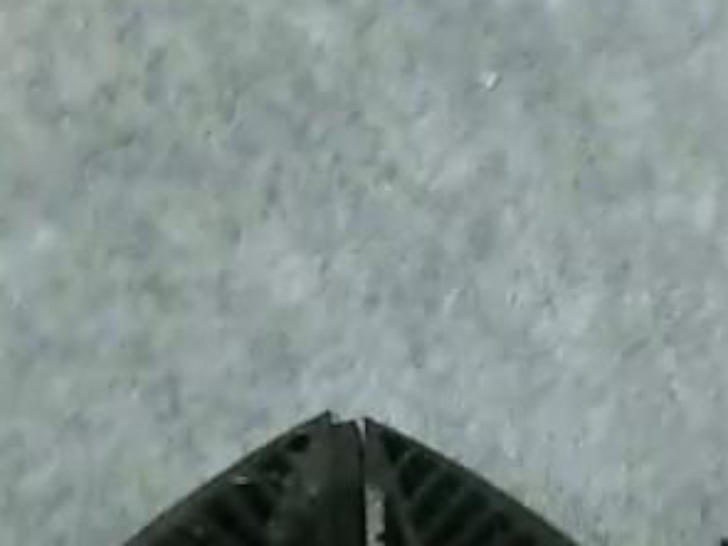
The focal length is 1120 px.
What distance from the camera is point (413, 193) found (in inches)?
7.75

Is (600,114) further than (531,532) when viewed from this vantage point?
Yes

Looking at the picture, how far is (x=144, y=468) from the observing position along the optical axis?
0.569ft

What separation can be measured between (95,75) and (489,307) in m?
0.076

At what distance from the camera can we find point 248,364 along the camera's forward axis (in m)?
0.182

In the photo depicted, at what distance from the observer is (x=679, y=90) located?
0.726 ft

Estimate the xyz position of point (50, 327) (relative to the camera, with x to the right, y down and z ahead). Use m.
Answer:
(-0.047, 0.008, 0.174)

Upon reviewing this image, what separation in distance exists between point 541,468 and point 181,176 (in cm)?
7.9

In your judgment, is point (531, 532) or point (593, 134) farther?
point (593, 134)

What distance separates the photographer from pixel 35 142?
179 mm

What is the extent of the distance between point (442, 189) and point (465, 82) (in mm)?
21

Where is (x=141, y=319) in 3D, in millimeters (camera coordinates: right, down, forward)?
(-34, 7, 178)

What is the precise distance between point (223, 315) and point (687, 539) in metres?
0.094

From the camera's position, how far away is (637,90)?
0.218m

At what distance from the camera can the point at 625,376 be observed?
20.5 centimetres

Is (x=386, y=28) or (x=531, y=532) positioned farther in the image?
(x=386, y=28)

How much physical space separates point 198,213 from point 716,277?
101 mm

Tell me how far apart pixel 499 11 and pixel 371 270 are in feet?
0.189

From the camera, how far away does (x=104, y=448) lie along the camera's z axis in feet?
0.566

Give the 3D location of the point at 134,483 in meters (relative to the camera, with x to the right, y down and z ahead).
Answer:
(-0.035, 0.032, 0.173)

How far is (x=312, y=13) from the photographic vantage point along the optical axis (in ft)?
0.649
